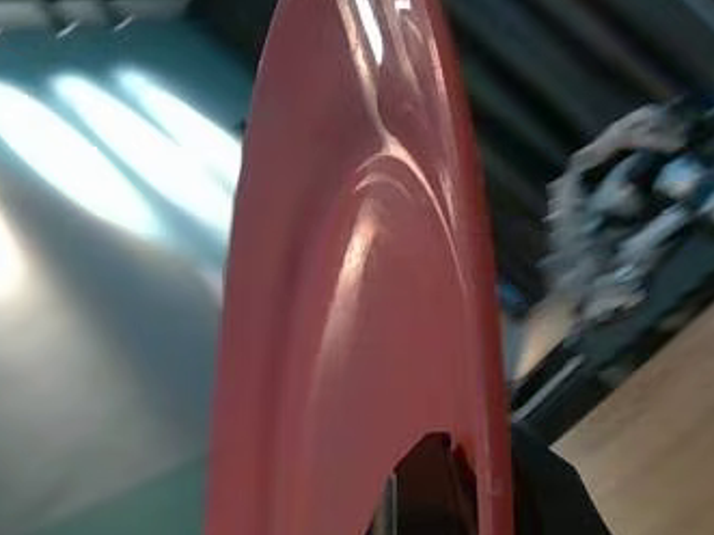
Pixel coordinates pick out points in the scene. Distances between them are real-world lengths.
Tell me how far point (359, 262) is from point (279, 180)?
0.035 meters

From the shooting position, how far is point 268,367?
218 millimetres

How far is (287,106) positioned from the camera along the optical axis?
187 millimetres

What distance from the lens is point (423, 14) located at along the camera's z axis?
0.100 metres

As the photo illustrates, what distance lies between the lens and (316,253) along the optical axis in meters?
0.196

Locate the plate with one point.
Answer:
(354,378)

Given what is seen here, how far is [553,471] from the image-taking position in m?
0.086

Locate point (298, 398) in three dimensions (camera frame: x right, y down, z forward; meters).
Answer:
(-0.014, 0.031, 0.204)

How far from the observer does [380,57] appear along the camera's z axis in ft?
0.481

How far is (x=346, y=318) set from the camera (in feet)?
0.598

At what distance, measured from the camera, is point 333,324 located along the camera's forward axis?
0.618 ft

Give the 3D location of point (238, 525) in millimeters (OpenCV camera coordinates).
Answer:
(-31, 67, 222)

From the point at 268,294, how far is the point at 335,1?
0.080 metres
